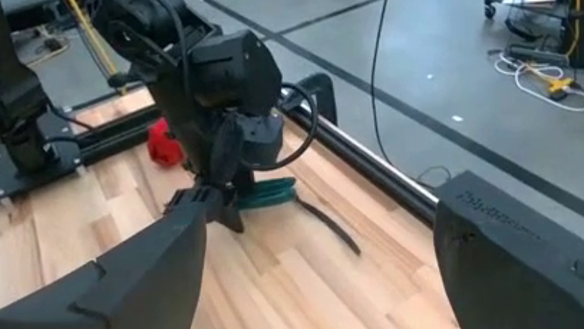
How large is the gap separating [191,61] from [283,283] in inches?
9.51

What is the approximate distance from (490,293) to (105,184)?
25.36 inches

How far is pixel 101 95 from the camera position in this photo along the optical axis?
2.768 m

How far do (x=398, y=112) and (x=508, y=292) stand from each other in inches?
88.07

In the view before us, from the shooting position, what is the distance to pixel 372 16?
3.251 meters

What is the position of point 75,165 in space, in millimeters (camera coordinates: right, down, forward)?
(-319, 2, 673)

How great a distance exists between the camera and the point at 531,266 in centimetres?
7.4

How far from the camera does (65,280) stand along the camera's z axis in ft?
0.218

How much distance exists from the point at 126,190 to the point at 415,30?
8.769 ft

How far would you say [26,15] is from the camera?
992 mm

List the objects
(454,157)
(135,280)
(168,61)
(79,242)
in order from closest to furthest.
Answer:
(135,280) < (168,61) < (79,242) < (454,157)

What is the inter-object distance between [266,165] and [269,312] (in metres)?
0.149

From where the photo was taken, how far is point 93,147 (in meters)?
0.708

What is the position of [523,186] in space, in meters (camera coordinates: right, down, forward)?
(0.851, 0.078, 1.739)

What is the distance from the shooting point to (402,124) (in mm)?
2166

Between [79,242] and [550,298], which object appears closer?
[550,298]

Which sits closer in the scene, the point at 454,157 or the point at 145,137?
the point at 145,137

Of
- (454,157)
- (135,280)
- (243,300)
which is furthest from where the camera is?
(454,157)

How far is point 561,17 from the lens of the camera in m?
2.364

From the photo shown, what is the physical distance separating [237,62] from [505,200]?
21.42 inches

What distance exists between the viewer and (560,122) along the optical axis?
2006 millimetres

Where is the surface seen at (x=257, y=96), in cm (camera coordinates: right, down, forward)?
(-3.2, -6.3, 42.9)

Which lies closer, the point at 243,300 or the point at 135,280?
the point at 135,280
